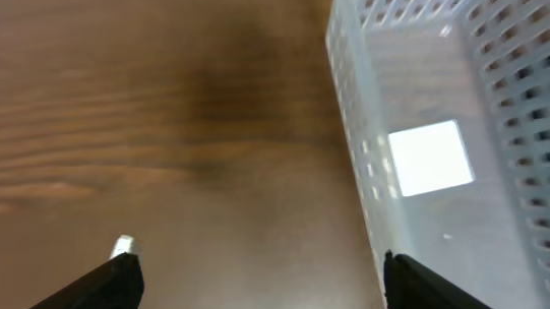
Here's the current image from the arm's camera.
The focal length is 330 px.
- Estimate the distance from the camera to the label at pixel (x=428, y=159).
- 0.241 metres
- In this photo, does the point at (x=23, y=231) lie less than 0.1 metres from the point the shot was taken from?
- no
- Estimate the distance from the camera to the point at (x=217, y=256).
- 0.227 metres
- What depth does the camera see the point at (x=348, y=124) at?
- 0.225 metres
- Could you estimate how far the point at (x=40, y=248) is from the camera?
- 0.224 metres
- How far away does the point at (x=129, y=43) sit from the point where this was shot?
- 0.248 metres
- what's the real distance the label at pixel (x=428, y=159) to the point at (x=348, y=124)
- 0.067 metres
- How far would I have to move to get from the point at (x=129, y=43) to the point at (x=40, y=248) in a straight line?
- 0.164 metres
